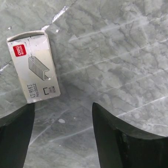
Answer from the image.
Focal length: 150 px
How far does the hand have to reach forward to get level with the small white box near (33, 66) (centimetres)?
Approx. 1 cm.
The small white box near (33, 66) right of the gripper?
No.
